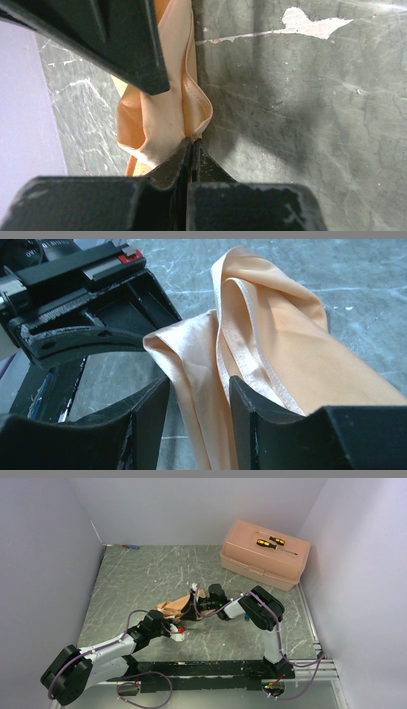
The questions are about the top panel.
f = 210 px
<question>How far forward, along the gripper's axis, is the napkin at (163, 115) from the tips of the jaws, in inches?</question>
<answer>0.3 in</answer>
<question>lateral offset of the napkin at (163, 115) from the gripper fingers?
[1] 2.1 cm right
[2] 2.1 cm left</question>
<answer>[2]</answer>
